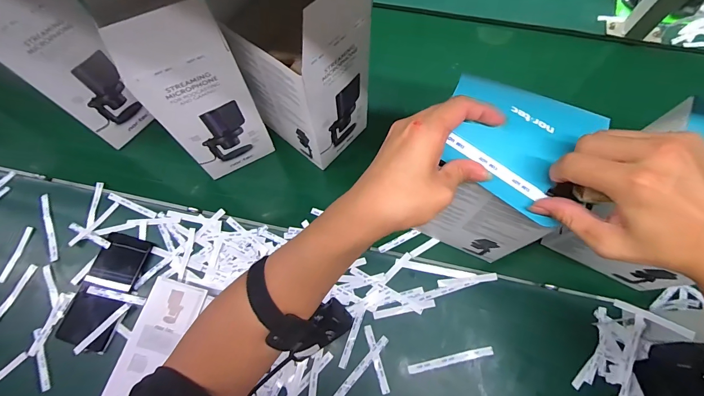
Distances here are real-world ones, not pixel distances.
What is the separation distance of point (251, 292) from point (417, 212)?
0.162 meters

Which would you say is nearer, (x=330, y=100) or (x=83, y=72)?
(x=330, y=100)

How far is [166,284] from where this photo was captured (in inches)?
18.66

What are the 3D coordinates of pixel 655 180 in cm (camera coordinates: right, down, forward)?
(19.5, -1.1, 21.7)

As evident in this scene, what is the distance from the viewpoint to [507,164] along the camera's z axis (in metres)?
0.296

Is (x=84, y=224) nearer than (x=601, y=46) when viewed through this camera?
Yes

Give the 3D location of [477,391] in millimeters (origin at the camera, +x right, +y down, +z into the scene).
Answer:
(168, 260, 452)

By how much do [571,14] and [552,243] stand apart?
1.627 feet

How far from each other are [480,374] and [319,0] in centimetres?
49.1

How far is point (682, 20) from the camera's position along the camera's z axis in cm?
65.6

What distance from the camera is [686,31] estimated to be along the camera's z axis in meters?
0.654

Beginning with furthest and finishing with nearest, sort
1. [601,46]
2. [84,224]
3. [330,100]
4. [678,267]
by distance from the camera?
[601,46], [84,224], [330,100], [678,267]

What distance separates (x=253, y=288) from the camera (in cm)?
30.4

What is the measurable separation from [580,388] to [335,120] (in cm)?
49.1

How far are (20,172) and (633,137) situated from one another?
85.1cm

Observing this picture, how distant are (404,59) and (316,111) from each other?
0.263m

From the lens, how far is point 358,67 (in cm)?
44.1

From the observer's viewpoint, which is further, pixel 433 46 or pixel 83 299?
pixel 433 46

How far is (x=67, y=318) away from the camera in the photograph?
1.623 feet

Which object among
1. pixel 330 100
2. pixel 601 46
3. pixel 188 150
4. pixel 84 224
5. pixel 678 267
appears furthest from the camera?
pixel 601 46

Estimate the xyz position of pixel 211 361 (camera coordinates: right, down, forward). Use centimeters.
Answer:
(-12.8, 15.0, 30.8)

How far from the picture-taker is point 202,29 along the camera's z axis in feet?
1.121

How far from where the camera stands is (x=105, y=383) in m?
0.458
